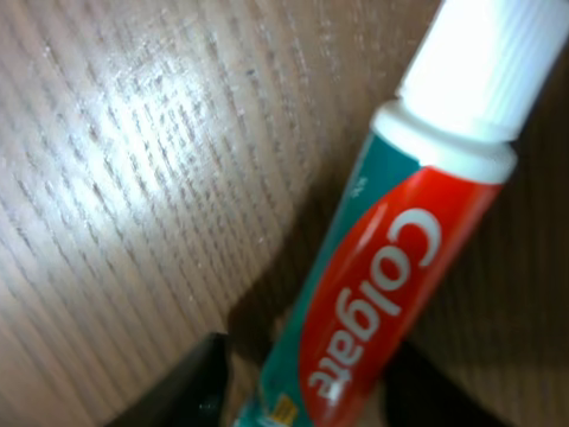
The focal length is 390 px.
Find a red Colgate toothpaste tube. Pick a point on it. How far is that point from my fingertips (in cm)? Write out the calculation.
Where the fingertips would meet: at (292, 351), depth ~ 9.5 cm
Red Colgate toothpaste tube: at (436, 161), depth ~ 5.3 cm
Ahead = object depth - fingertip depth = 5.3 - 9.5 = -4.2 cm
Right of the fingertips ~ 2.0 cm
Down from the fingertips ~ -4.1 cm
Distance = sqrt(ahead**2 + right**2 + down**2) = sqrt((-4.2)**2 + 2.0**2 + (-4.1)**2) = 6.2 cm
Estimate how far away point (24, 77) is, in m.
0.077
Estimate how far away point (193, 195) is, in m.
0.085
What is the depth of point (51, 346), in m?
0.112
